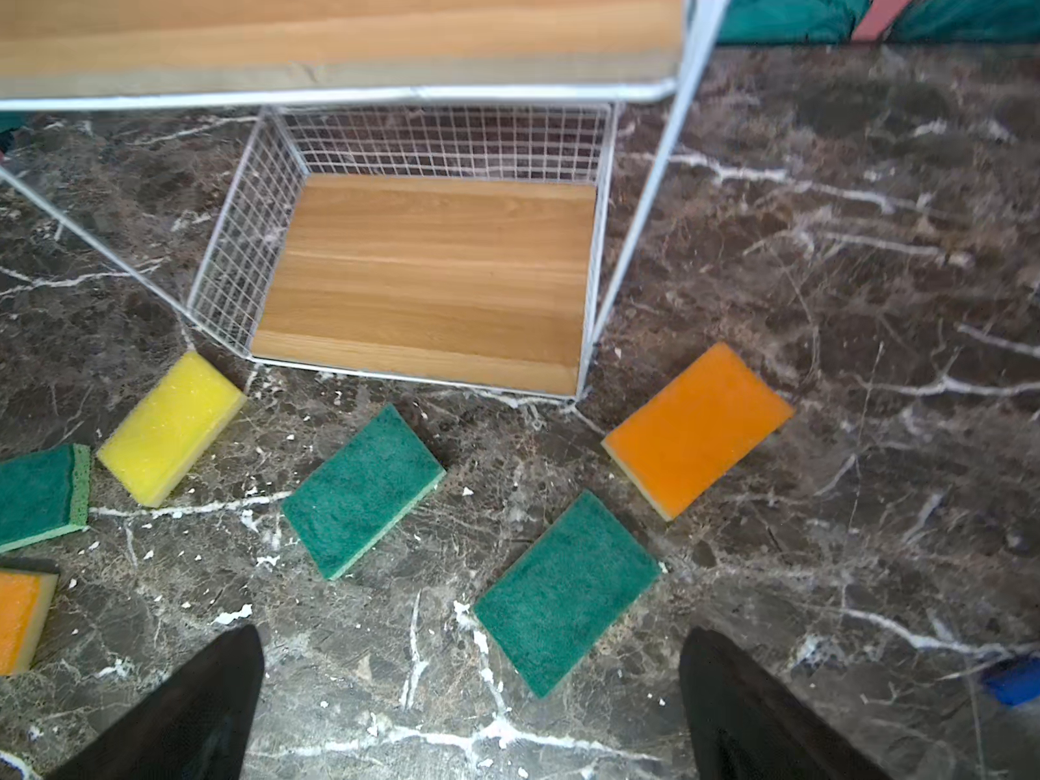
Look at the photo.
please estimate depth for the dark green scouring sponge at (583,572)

30.4 cm

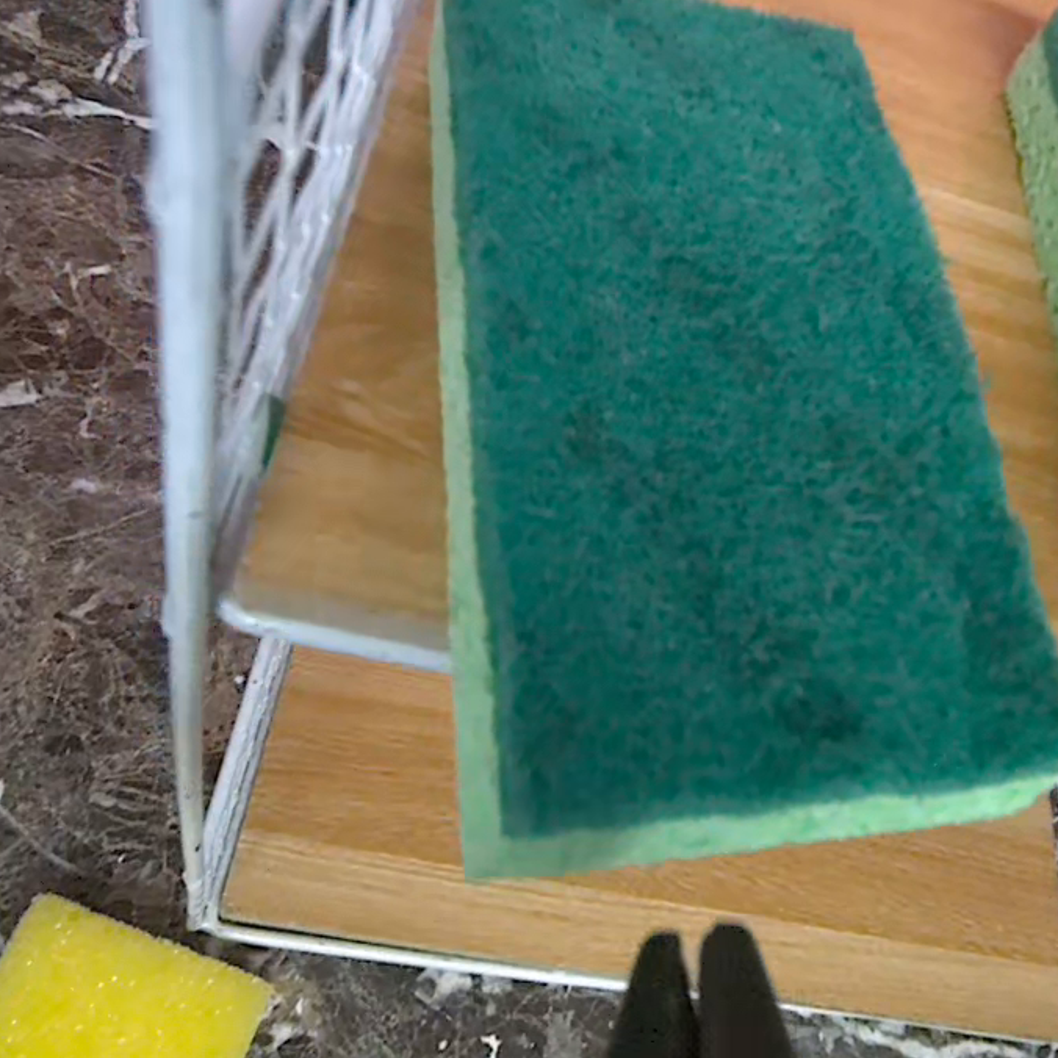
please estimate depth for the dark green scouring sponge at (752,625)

11.2 cm

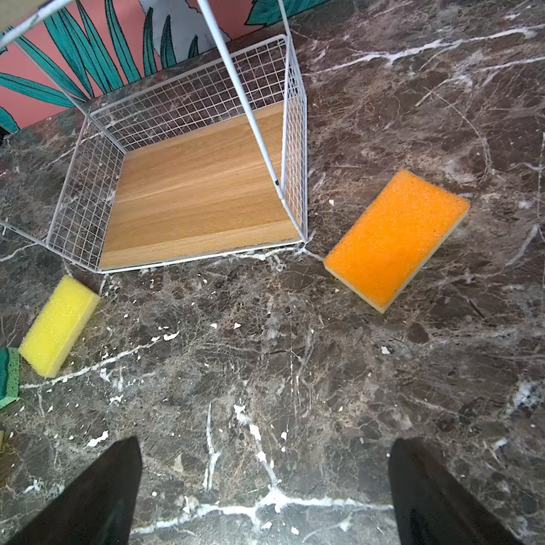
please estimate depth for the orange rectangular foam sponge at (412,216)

28.0 cm

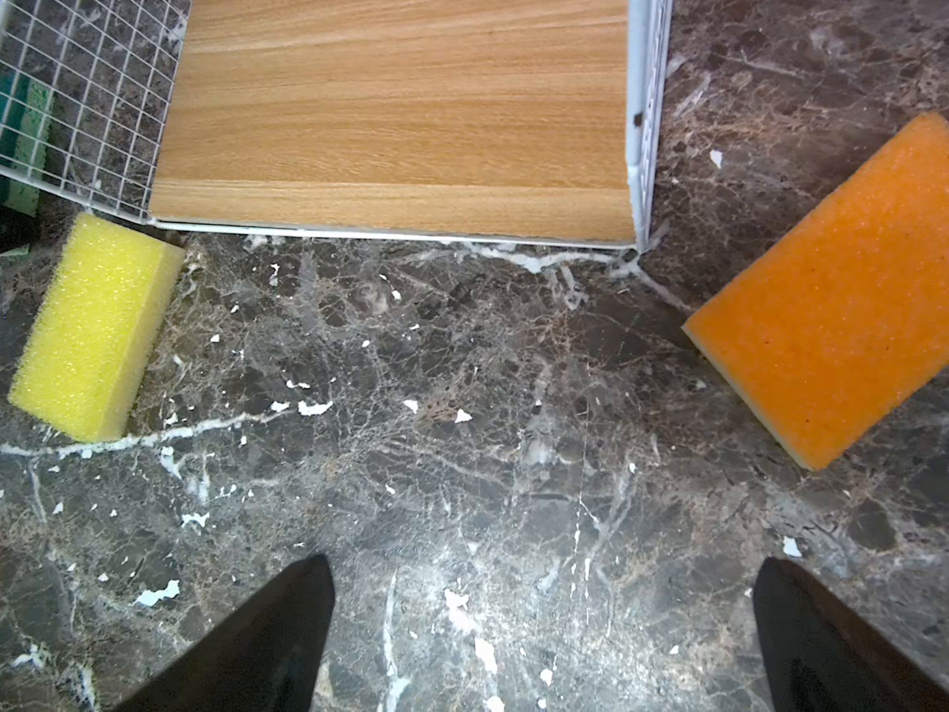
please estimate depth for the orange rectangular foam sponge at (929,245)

16.0 cm

